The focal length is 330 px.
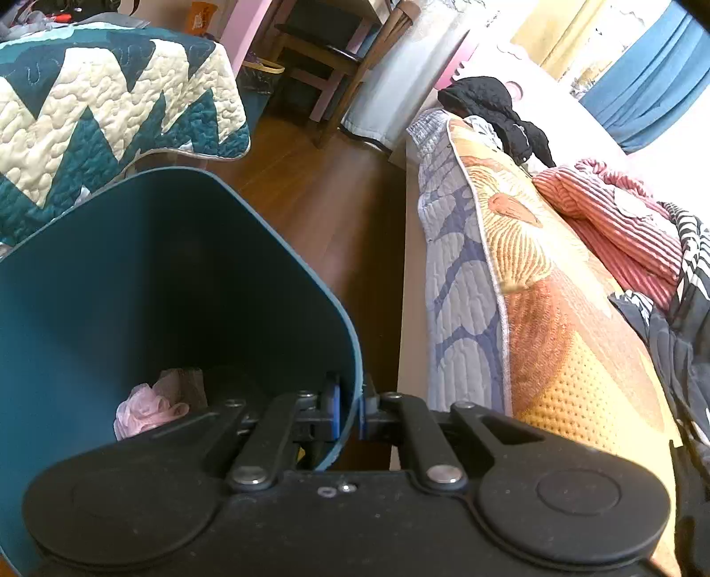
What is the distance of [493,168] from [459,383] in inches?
15.00

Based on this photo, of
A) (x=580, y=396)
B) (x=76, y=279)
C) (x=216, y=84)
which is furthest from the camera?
(x=216, y=84)

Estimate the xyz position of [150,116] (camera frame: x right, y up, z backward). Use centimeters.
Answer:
(-27.3, 25.4, -34.0)

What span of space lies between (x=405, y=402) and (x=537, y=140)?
4.877ft

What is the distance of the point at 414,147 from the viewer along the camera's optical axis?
108.5 centimetres

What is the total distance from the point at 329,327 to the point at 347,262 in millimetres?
683

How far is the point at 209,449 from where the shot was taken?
0.061 meters

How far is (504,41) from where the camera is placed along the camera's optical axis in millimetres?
1105

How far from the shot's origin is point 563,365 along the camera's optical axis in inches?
6.79

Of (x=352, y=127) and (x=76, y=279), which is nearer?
(x=76, y=279)

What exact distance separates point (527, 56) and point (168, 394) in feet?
6.174

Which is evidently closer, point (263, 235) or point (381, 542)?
point (381, 542)

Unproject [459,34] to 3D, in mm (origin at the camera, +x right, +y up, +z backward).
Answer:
(546, 1312, -1156)

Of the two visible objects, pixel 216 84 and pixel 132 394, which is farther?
pixel 216 84

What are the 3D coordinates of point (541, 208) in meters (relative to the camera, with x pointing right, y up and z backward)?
(0.281, 0.136, -0.408)

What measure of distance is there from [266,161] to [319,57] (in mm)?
517

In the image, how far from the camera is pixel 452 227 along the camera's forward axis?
432 mm

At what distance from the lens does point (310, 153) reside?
3.933ft

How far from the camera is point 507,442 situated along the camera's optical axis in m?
0.072

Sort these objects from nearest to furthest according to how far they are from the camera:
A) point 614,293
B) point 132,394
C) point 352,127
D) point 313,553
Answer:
1. point 313,553
2. point 132,394
3. point 614,293
4. point 352,127

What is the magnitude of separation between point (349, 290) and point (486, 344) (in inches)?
20.40

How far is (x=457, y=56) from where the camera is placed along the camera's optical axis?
3.913 feet

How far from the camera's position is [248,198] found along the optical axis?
2.640 ft
